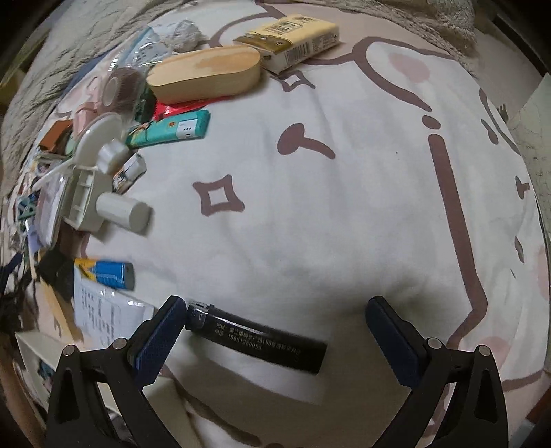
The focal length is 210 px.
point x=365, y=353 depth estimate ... 0.10 meters
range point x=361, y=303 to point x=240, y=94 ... 0.16 meters
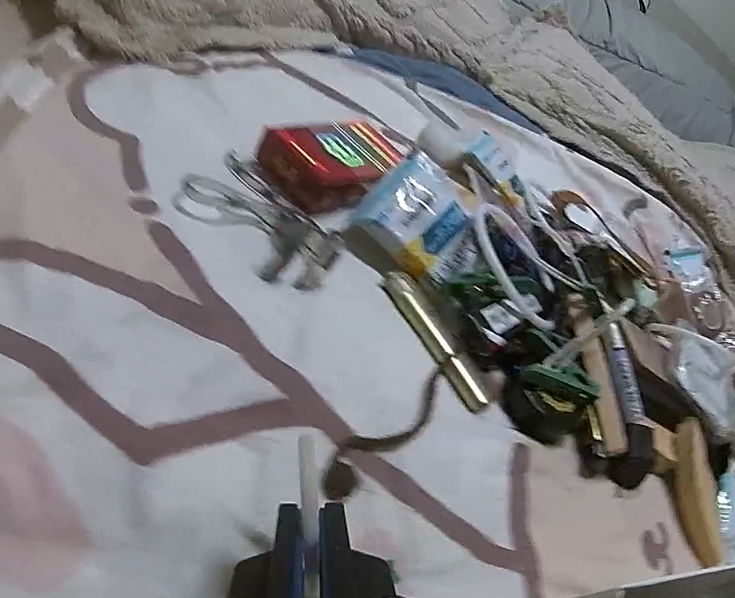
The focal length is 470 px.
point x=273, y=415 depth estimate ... 0.16 meters
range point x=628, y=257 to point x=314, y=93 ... 0.27 meters
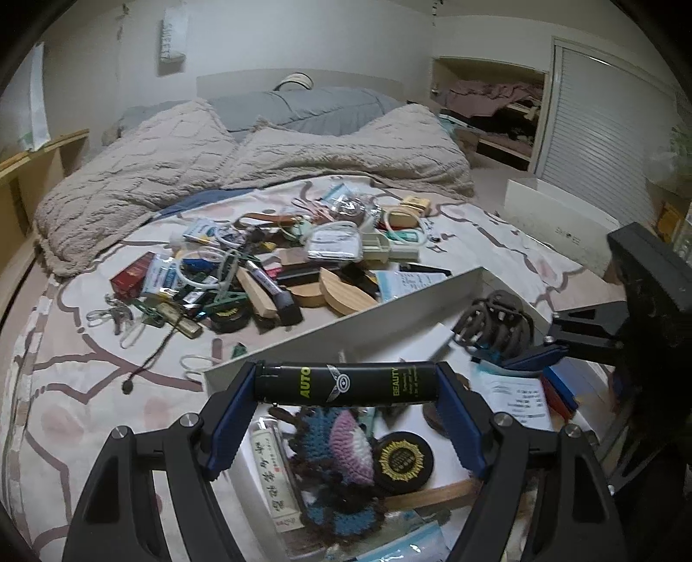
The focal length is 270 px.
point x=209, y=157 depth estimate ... 0.60 meters
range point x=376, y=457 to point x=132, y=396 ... 0.22 meters
